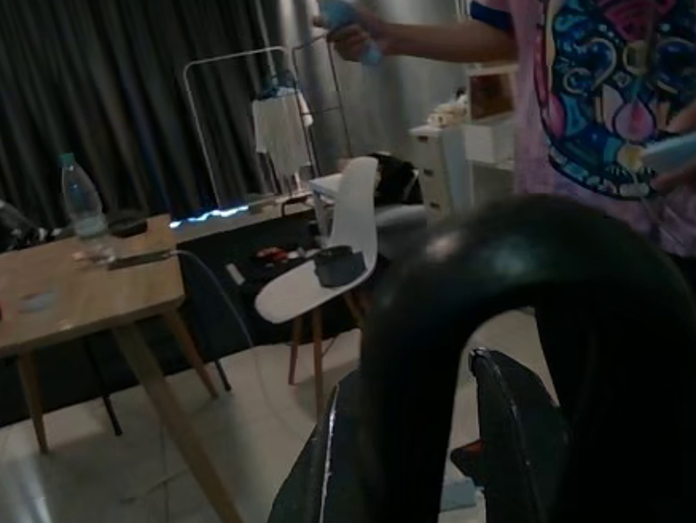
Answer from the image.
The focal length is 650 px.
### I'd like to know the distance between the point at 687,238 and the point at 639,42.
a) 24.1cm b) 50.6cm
a) 24.1cm

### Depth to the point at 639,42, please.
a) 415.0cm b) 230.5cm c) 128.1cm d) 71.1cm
d) 71.1cm

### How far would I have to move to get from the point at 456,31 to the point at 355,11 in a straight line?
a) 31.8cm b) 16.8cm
b) 16.8cm

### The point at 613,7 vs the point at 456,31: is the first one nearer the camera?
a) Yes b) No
a) Yes

